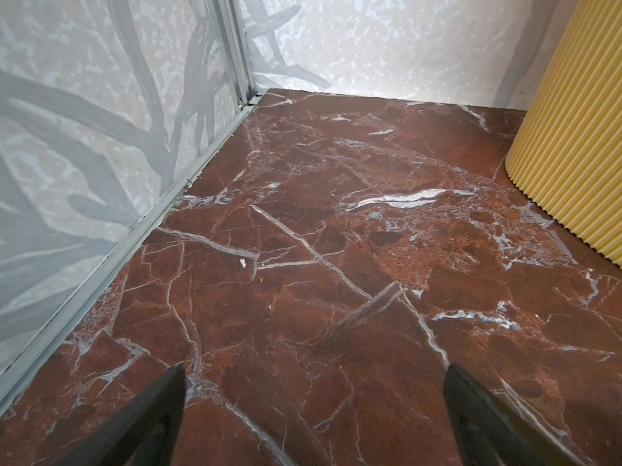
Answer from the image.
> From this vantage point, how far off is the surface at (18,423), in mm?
Looks like 159mm.
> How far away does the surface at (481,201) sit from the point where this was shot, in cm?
The depth is 24.1cm.
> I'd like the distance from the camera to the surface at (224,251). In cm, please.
Estimated at 22.6cm.
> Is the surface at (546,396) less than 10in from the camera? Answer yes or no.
yes
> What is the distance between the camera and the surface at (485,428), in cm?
It's roughly 7.2cm from the lens.
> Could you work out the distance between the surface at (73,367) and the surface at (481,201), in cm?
They're about 34.1cm apart.
